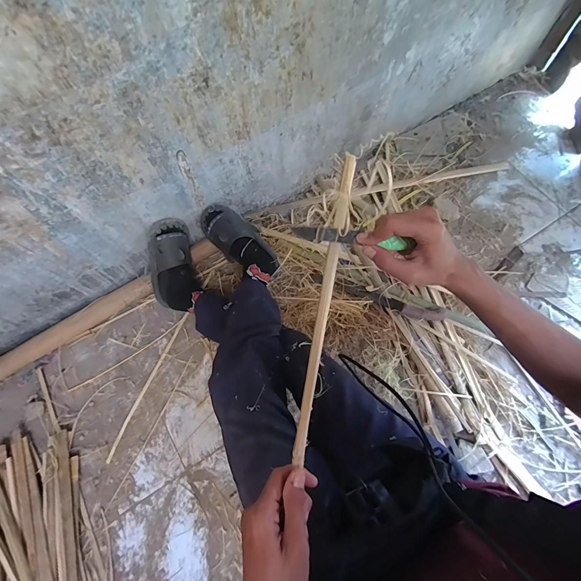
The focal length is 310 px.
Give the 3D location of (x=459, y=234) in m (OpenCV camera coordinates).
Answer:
(0.606, -0.201, 1.126)

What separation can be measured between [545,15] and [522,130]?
388 millimetres

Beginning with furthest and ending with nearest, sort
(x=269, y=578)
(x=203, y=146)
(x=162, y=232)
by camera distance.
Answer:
(x=162, y=232) > (x=203, y=146) > (x=269, y=578)

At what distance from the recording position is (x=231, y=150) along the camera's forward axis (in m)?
0.857

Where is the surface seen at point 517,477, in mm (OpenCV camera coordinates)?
(622, 513, 861)

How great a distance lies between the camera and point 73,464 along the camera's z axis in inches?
35.77

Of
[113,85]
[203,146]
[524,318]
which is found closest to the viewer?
[524,318]

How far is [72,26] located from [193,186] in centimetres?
42.0

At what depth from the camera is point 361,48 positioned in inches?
32.45

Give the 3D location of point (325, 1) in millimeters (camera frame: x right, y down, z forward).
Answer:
(75, -618, 673)

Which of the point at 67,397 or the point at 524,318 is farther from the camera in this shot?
the point at 67,397

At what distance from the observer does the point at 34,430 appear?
0.944 meters

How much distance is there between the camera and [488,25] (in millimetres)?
1061

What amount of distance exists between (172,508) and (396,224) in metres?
0.983

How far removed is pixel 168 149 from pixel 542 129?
150.3 cm

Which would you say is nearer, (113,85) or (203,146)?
(113,85)

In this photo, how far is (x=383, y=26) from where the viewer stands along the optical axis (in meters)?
0.812

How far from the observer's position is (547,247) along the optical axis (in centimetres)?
111.6

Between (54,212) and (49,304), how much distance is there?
38.0 centimetres

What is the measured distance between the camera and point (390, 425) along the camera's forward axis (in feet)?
2.013

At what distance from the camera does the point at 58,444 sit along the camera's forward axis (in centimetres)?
90.9

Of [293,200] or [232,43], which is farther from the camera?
[293,200]

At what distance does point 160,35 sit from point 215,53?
11.1 centimetres
